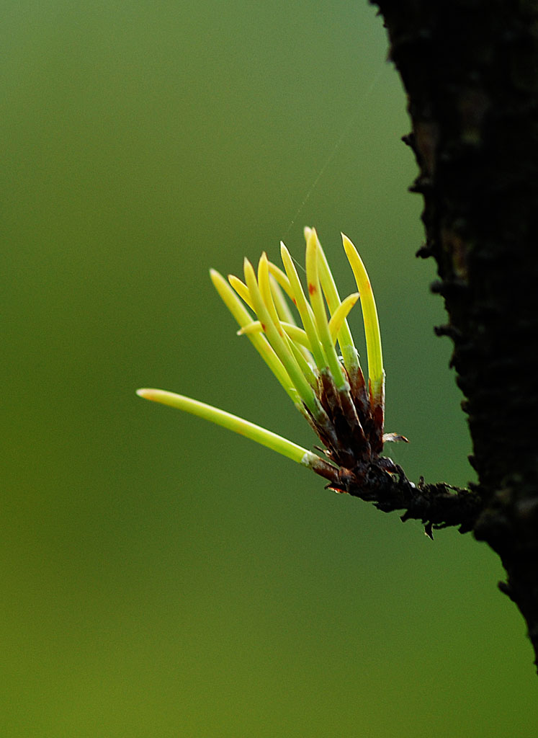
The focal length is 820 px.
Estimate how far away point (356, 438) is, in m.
0.09
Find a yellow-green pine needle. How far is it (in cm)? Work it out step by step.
Pixel: (234, 424)
Endpoints: (137, 390), (320, 460)
Span in pixels = √((320 - 137)² + (460 - 390)²) = 196 px
Physical span ≈ 2.0 cm
Depth = focal length · physical span / span in pixels = 820 · 2.0 / 196 = 8.4 cm
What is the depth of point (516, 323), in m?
0.07
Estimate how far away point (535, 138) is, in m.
0.07
